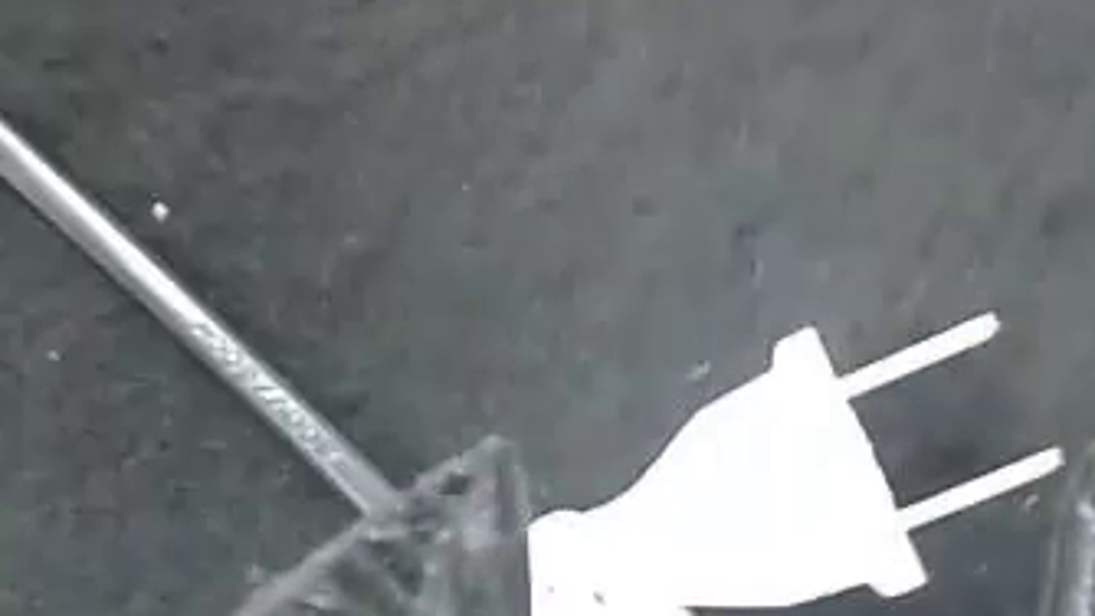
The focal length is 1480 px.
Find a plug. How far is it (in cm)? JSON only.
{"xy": [762, 509], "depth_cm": 15.5}
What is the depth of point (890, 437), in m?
0.156
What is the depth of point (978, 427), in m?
0.156
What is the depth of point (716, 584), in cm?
15.6
